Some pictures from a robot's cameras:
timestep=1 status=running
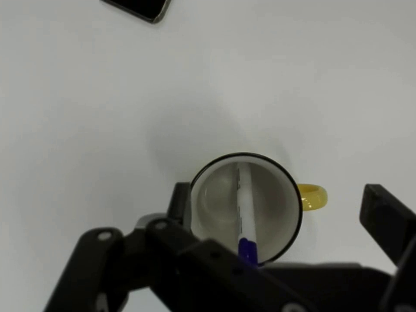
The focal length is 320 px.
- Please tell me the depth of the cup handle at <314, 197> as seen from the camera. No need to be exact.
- 276 mm.
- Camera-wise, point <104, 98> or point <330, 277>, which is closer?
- Point <330, 277>.
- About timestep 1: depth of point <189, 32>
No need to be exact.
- 336 mm.
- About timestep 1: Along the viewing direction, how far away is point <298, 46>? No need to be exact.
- 332 mm.
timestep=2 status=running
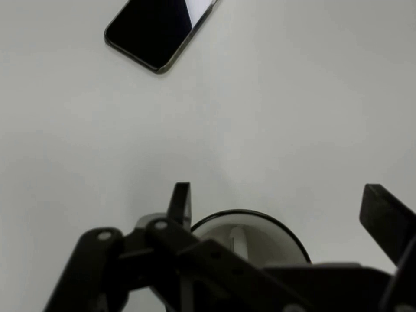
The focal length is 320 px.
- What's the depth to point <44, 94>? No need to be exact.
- 310 mm.
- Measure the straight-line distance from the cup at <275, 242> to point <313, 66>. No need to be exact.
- 201 mm.
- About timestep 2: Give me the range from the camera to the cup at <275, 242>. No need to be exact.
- 225 mm.
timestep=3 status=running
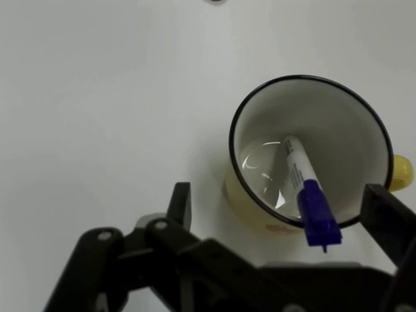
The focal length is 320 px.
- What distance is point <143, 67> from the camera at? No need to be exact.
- 296 mm.
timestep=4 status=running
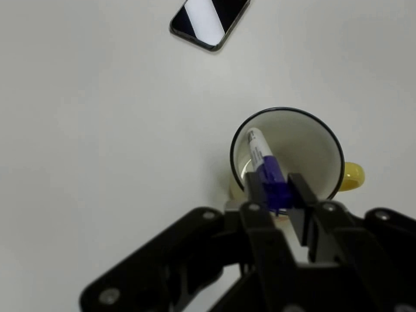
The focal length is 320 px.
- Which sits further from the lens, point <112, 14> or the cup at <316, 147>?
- Point <112, 14>.
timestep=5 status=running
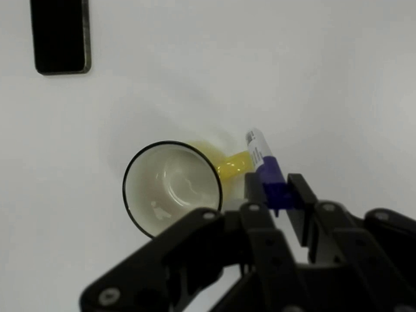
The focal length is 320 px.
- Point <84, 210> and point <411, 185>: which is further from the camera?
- Point <84, 210>.
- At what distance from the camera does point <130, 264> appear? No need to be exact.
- 95 mm.
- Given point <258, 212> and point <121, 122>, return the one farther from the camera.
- Point <121, 122>.
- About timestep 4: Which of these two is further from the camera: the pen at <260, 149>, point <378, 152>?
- Point <378, 152>.
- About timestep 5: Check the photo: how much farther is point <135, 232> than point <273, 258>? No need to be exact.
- 314 mm.
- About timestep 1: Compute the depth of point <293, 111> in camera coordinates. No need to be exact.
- 336 mm.
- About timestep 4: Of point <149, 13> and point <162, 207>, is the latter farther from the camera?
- No.
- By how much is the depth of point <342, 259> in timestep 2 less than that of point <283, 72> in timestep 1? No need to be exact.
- 46 mm.
